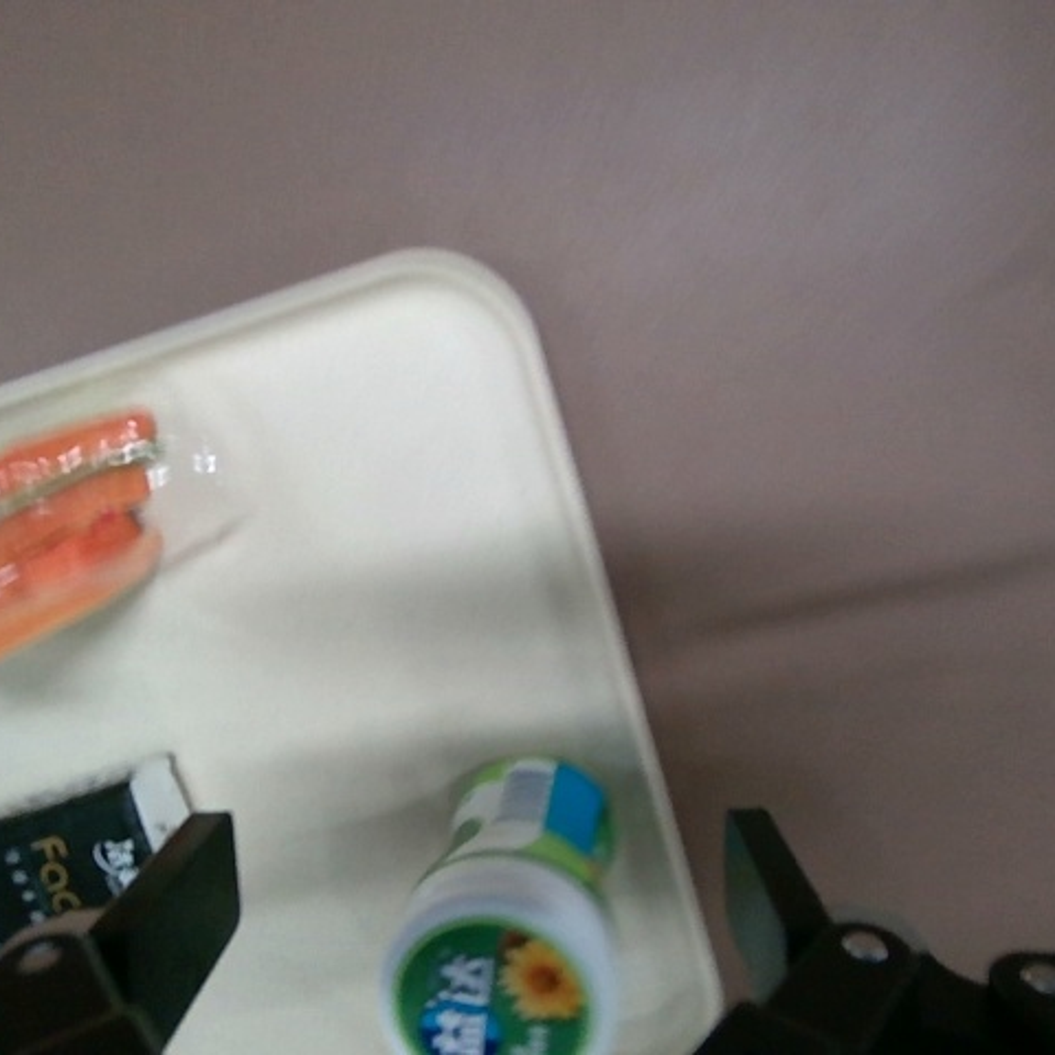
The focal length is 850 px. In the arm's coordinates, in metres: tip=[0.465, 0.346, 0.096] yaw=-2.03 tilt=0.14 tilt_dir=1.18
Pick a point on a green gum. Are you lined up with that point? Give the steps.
Green gum: at (508, 950)
Spot straight below the gripper: (558, 655)
Offset right in the image ≈ -0.001 m
Offset up in the image ≈ -0.041 m
Image right, in the arm's axes = (cos(yaw), sin(yaw)) = (cos(-2.03), sin(-2.03)) = (-0.443, -0.896)
Image up, in the arm's axes = (-sin(yaw), cos(yaw)) = (0.896, -0.443)
Move = offset right × image right + offset up × image up = -0.001 × (-0.443, -0.896) + (-0.041) × (0.896, -0.443) = (-0.036, 0.019) m
Goal = tip + move = (0.465, 0.346) + (-0.036, 0.019) = (0.429, 0.365) m
Distance to move = √((-0.036)² + 0.019²) = 0.041 m
Lined up (within 0.02 m)? 0.041 ≥ 0.02, so no
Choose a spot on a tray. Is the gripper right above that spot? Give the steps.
Tray: at (376, 636)
Spot straight below the gripper: (558, 655)
Offset right in the image ≈ -0.057 m
Offset up in the image ≈ 0.005 m
Image right, in the arm's axes = (cos(yaw), sin(yaw)) = (cos(-2.03), sin(-2.03)) = (-0.443, -0.896)
Image up, in the arm's axes = (-sin(yaw), cos(yaw)) = (0.896, -0.443)
Move = offset right × image right + offset up × image up = -0.057 × (-0.443, -0.896) + 0.005 × (0.896, -0.443) = (0.030, 0.049) m
Goal = tip + move = (0.465, 0.346) + (0.030, 0.049) = (0.495, 0.395) m
Distance to move = √(0.030² + 0.049²) = 0.057 m
Lined up (within 0.02 m)? 0.057 ≥ 0.02, so no
